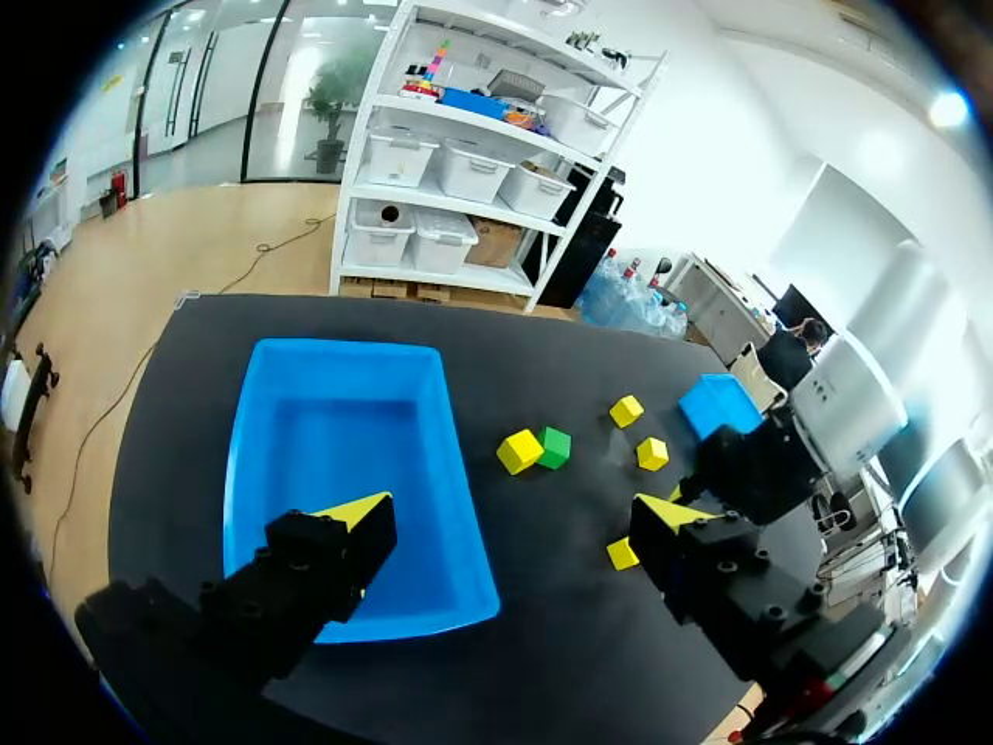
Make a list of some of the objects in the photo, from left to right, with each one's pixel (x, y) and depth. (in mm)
- large blue plastic tray: [320, 424]; 265 mm
- cardboard box: [352, 287]; 1417 mm
- white plastic storage box: [373, 241]; 1273 mm
- white plastic storage box: [401, 155]; 1046 mm
- white plastic storage box: [442, 241]; 1392 mm
- white plastic storage box: [472, 171]; 1179 mm
- cardboard box: [498, 241]; 1641 mm
- yellow cube: [520, 450]; 310 mm
- white plastic storage box: [536, 191]; 1341 mm
- green cube: [556, 444]; 333 mm
- white plastic storage box: [571, 123]; 1105 mm
- plastic water bottle: [601, 291]; 1918 mm
- yellow cube: [621, 554]; 282 mm
- plastic water bottle: [621, 312]; 1810 mm
- yellow cube: [627, 408]; 422 mm
- yellow cube: [652, 452]; 386 mm
- blue shallow box: [716, 401]; 472 mm

